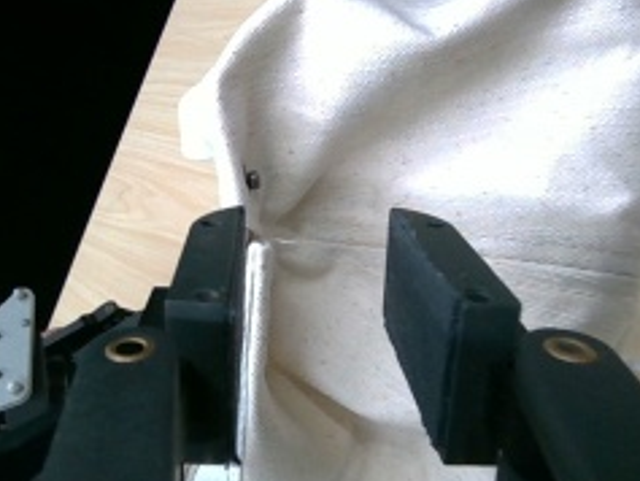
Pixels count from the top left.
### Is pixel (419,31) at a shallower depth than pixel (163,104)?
Yes.

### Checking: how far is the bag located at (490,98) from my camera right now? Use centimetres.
14.7

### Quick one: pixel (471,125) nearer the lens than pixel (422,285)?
No.

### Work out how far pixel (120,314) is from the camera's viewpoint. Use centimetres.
33.6

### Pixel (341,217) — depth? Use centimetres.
16.1

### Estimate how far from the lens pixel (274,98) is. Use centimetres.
14.4

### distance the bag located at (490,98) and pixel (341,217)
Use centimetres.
4.8

